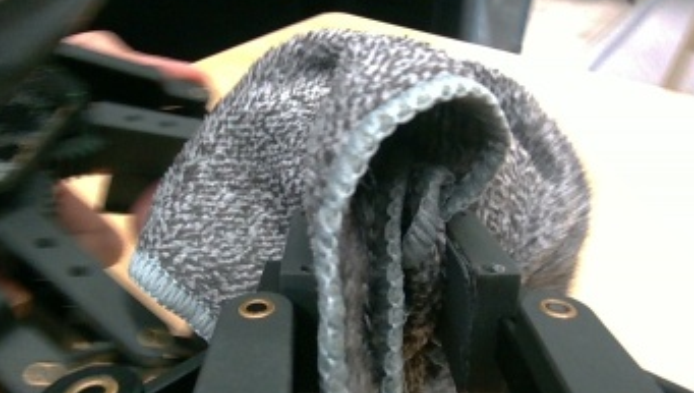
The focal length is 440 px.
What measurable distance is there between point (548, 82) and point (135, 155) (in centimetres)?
42.5

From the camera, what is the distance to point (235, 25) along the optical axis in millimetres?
1172

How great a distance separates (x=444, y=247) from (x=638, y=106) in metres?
0.419

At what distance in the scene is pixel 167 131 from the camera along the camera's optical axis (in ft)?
0.463

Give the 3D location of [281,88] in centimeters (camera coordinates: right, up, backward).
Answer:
(-1.4, 2.4, -9.9)

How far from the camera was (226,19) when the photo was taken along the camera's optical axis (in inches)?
45.11

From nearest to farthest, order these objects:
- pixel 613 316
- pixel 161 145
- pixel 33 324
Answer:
pixel 33 324 < pixel 161 145 < pixel 613 316

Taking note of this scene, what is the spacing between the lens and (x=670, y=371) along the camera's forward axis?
0.680ft

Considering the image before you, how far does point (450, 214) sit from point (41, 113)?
0.115m

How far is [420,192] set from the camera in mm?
88

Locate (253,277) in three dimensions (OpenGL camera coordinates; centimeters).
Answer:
(-2.0, -1.7, -9.4)

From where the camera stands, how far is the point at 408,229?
0.086 metres

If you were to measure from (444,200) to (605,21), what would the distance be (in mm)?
2915

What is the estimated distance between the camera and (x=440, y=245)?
0.085 m

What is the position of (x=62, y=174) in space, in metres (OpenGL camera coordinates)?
(-0.086, 0.007, -0.133)

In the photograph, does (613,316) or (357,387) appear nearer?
(357,387)

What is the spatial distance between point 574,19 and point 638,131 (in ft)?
8.300

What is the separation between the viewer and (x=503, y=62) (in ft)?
1.623

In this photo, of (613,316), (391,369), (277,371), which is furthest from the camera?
(613,316)

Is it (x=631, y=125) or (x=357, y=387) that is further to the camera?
(x=631, y=125)

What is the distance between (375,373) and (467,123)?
50 millimetres

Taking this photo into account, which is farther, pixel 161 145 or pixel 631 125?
pixel 631 125

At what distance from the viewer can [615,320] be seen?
23.0 centimetres
